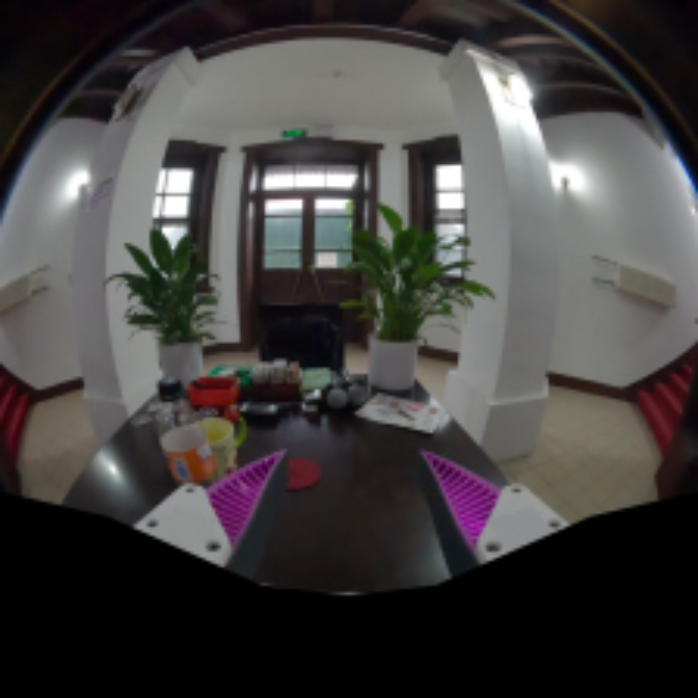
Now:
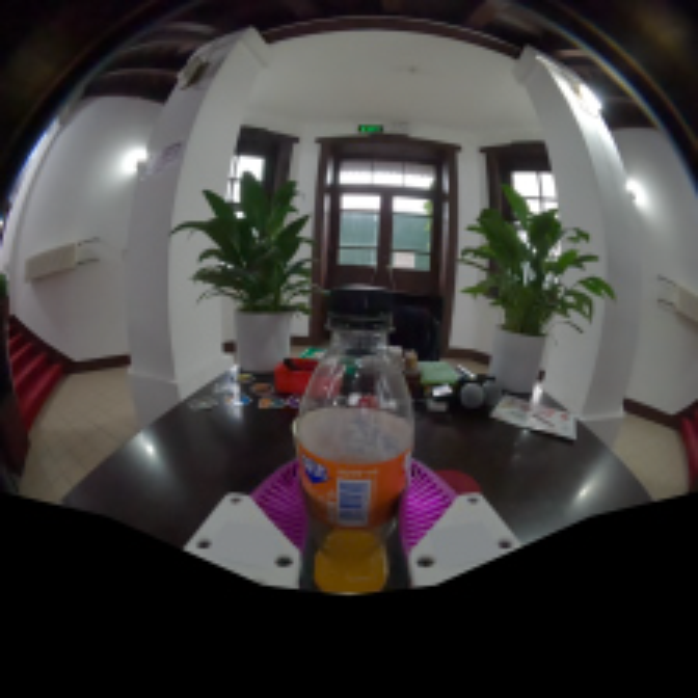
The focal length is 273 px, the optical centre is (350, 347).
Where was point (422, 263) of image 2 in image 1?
[344, 261]
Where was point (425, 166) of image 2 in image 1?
[347, 166]
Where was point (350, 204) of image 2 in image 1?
[274, 208]
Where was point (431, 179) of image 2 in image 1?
[353, 178]
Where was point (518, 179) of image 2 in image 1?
[442, 172]
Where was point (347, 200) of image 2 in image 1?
[271, 206]
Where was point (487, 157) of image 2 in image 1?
[409, 153]
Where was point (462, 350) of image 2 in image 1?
hidden
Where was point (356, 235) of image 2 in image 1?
[280, 239]
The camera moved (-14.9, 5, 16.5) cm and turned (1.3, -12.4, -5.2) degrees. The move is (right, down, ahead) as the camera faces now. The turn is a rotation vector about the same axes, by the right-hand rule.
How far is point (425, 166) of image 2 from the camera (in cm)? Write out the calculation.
Same point in image 1: (347, 166)
Lens distortion: too large to triangulate
Depth by eye: about 317.3 cm
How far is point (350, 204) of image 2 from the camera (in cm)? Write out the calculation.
Same point in image 1: (274, 208)
Lens distortion: too large to triangulate
Depth by eye: about 346.1 cm
